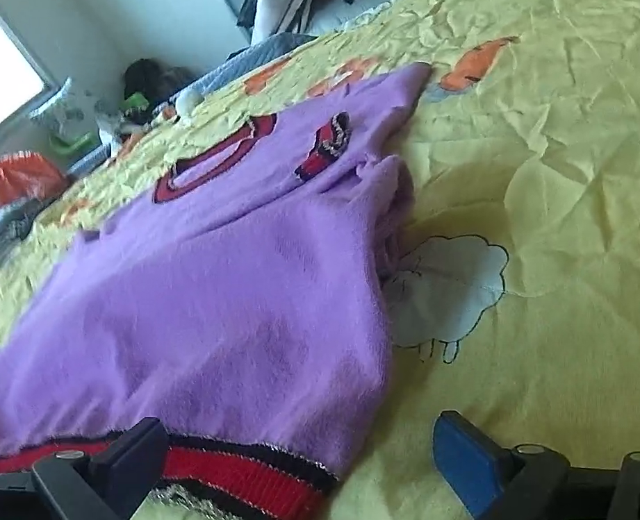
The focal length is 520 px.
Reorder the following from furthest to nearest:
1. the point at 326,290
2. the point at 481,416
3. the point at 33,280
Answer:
1. the point at 33,280
2. the point at 326,290
3. the point at 481,416

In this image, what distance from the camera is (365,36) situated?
0.662m

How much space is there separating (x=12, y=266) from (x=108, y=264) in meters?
0.497

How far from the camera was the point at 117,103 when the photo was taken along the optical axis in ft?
9.913

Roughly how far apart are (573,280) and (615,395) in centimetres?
5.0

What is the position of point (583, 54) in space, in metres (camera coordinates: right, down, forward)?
(0.167, -0.134, 0.282)

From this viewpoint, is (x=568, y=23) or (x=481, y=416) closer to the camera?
(x=481, y=416)

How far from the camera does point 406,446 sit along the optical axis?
15.4 centimetres

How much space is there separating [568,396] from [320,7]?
85.87 inches

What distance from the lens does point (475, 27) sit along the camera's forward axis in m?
0.444

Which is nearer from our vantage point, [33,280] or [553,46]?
[553,46]

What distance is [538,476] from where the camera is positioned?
8.1cm

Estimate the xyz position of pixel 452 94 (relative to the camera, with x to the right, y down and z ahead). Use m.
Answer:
(0.093, -0.117, 0.345)

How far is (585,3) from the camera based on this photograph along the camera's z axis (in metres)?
0.346

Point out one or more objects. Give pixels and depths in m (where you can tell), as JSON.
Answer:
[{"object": "small purple sweater", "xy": [209, 312]}, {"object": "yellow bedsheet", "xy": [620, 228], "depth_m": 0.166}]

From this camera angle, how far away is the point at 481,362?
0.162 metres

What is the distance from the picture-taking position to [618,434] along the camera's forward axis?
114 millimetres

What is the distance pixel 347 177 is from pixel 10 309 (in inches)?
23.09
